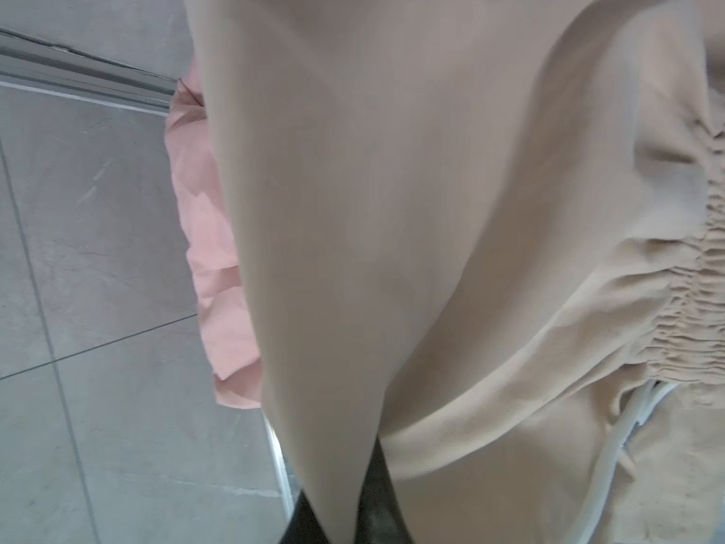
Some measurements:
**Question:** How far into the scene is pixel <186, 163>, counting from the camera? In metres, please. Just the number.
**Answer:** 0.235

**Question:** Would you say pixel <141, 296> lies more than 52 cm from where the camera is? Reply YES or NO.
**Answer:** NO

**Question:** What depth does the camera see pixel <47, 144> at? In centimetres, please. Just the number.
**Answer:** 32.4

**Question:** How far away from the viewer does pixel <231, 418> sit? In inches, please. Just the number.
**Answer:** 18.4

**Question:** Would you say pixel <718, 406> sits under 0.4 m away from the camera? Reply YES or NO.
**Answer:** YES

